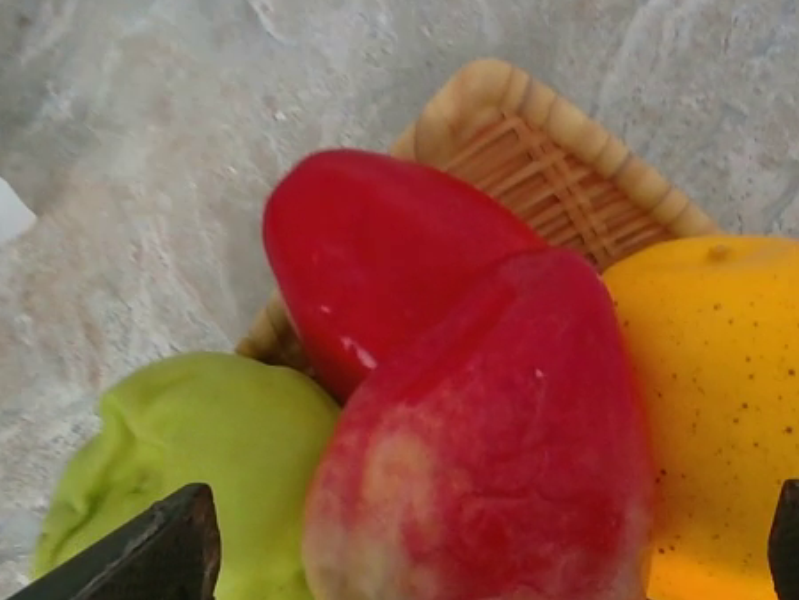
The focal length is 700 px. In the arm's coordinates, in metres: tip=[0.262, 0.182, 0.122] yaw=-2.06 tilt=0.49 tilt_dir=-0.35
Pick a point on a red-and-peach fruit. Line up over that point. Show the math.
Red-and-peach fruit: pixel (476, 462)
Spot straight below the gripper: (498, 516)
Offset right in the picture ~ -0.004 m
Offset up in the picture ~ 0.007 m
Picture right, in the arm's axes = (cos(yaw), sin(yaw)) = (cos(-2.06), sin(-2.06)) = (-0.470, -0.883)
Picture up, in the arm's axes = (-sin(yaw), cos(yaw)) = (0.883, -0.470)
Move = offset right * picture right + offset up * picture up = -0.004 * (-0.470, -0.883) + 0.007 * (0.883, -0.470) = (0.008, 0.000) m
Goal = tip + move = (0.262, 0.182) + (0.008, 0.000) = (0.270, 0.182) m
Length of the move = sqrt(0.008**2 + 0.000**2) = 0.008 m
Lined up before the move (within 0.02 m)? 0.008 < 0.02, so yes
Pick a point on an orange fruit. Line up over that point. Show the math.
Orange fruit: pixel (778, 391)
Spot straight below the gripper: (498, 516)
Offset right in the picture ~ 0.046 m
Offset up in the picture ~ 0.013 m
Picture right, in the arm's axes = (cos(yaw), sin(yaw)) = (cos(-2.06), sin(-2.06)) = (-0.470, -0.883)
Picture up, in the arm's axes = (-sin(yaw), cos(yaw)) = (0.883, -0.470)
Move = offset right * picture right + offset up * picture up = 0.046 * (-0.470, -0.883) + 0.013 * (0.883, -0.470) = (-0.010, -0.047) m
Goal = tip + move = (0.262, 0.182) + (-0.010, -0.047) = (0.252, 0.135) m
Length of the move = sqrt((-0.010)**2 + (-0.047)**2) = 0.048 m
Lined up before the move (within 0.02 m)? 0.048 >= 0.02, so no
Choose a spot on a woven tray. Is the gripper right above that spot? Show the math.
Woven tray: pixel (512, 107)
Spot straight below the gripper: (498, 516)
Offset right in the picture ~ -0.001 m
Offset up in the picture ~ 0.075 m
Picture right, in the arm's axes = (cos(yaw), sin(yaw)) = (cos(-2.06), sin(-2.06)) = (-0.470, -0.883)
Picture up, in the arm's axes = (-sin(yaw), cos(yaw)) = (0.883, -0.470)
Move = offset right * picture right + offset up * picture up = -0.001 * (-0.470, -0.883) + 0.075 * (0.883, -0.470) = (0.067, -0.034) m
Goal = tip + move = (0.262, 0.182) + (0.067, -0.034) = (0.329, 0.148) m
Length of the move = sqrt(0.067**2 + (-0.034)**2) = 0.075 m
Lined up (within 0.02 m)? 0.075 >= 0.02, so no
